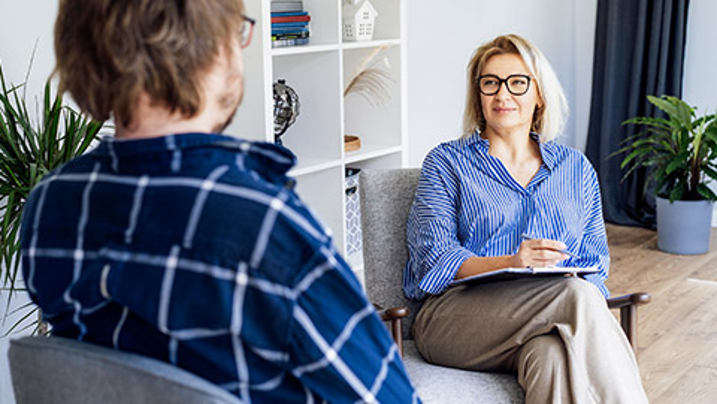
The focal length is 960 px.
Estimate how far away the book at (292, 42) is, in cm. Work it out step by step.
Opposite edges: (271, 43), (309, 43)
True span ≈ 11.9 cm
Apparent span = 309 - 271 = 38 px
Distance from the camera = focal length * true span / apparent span = 960 * 11.9 / 38 = 300.6 cm
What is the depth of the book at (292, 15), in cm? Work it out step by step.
Opposite edges: (270, 15), (308, 13)
True span ≈ 11.8 cm
Apparent span = sqrt((308 - 270)^2 + (15 - 13)^2) = 38 px
Distance from the camera = focal length * true span / apparent span = 960 * 11.8 / 38 = 298.1 cm
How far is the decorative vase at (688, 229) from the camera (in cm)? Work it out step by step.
Opposite edges: (656, 222), (712, 222)
True span ≈ 26.5 cm
Apparent span = 712 - 656 = 56 px
Distance from the camera = focal length * true span / apparent span = 960 * 26.5 / 56 = 454.3 cm
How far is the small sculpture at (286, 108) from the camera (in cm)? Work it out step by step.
Opposite edges: (281, 79), (281, 144)
True span ≈ 21.3 cm
Apparent span = 144 - 79 = 65 px
Distance from the camera = focal length * true span / apparent span = 960 * 21.3 / 65 = 314.6 cm
